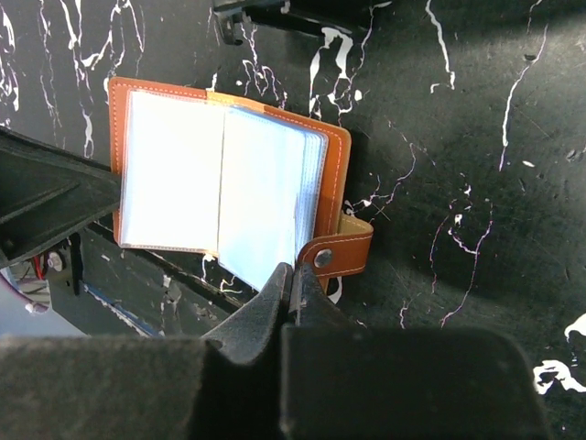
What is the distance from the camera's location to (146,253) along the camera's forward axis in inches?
12.61

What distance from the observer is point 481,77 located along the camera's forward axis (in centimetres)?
15.5

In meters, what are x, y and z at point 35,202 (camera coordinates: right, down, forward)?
(-0.137, -0.009, 0.217)

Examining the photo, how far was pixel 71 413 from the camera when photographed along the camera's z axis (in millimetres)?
30

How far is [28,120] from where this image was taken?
1.175ft

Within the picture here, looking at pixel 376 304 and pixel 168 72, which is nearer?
pixel 376 304

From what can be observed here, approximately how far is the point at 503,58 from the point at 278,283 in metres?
0.122

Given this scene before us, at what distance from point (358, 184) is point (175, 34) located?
14.3 centimetres

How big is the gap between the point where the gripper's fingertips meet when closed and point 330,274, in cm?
4.1

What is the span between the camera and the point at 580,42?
0.134 meters

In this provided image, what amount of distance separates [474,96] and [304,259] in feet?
0.319

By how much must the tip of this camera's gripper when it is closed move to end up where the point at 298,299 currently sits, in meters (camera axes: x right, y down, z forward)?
(0.001, 0.001, -0.047)

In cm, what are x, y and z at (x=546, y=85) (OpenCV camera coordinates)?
(9.5, -5.0, 14.3)

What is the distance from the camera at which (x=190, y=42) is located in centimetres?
23.3

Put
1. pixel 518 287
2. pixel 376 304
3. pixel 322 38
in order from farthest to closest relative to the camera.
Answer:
1. pixel 376 304
2. pixel 322 38
3. pixel 518 287

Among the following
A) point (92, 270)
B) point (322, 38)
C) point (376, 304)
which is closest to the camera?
point (322, 38)

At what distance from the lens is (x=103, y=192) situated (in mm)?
239

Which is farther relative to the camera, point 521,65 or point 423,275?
point 423,275

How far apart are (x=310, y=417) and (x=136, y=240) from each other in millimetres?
237

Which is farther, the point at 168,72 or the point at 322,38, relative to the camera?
the point at 168,72

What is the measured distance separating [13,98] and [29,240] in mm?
209

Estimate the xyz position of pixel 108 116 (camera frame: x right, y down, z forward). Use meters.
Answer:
(-0.133, -0.074, 0.294)

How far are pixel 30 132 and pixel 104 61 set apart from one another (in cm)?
13.3

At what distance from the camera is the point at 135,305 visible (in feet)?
1.144

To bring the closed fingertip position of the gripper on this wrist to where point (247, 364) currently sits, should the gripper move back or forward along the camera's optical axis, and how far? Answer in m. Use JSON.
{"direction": "back", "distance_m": 0.104}

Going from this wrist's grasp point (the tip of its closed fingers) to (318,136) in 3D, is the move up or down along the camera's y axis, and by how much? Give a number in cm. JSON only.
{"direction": "up", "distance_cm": 5.7}

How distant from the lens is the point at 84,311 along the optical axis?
398mm
